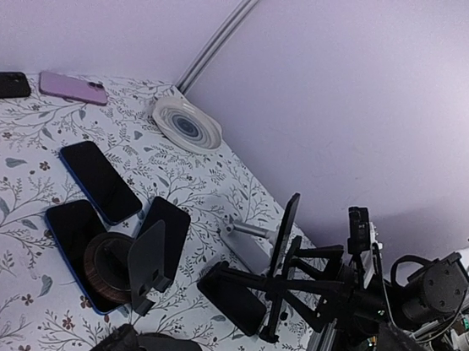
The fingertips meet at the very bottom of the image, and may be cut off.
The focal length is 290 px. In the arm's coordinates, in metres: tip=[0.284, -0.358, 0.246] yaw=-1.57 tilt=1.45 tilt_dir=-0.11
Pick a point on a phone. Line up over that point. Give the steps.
Phone: pixel (109, 193)
Going straight down, the gripper lands: below the image
Gap right in the image ≈ -0.087 m
Gap up in the image ≈ 0.264 m
Image right, in the arm's axes = (cos(yaw), sin(yaw)) = (cos(-1.57), sin(-1.57)) = (0.001, -1.000)
Image up, in the arm's axes = (-sin(yaw), cos(yaw)) = (1.000, 0.001)
Move = gap right × image right + gap up × image up = -0.087 × (0.001, -1.000) + 0.264 × (1.000, 0.001) = (0.264, 0.087) m
New position = tip + move = (0.284, -0.358) + (0.264, 0.087) = (0.548, -0.271) m
Length of the move = √(0.264² + 0.087²) = 0.278 m
Lined up already (within 0.02 m)? 0.278 ≥ 0.02, so no
